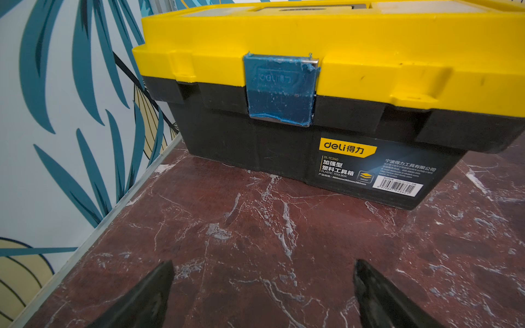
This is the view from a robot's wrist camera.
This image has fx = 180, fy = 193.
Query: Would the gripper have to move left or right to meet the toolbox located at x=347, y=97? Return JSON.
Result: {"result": "right"}
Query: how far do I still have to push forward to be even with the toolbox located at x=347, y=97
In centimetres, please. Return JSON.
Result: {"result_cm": 9}
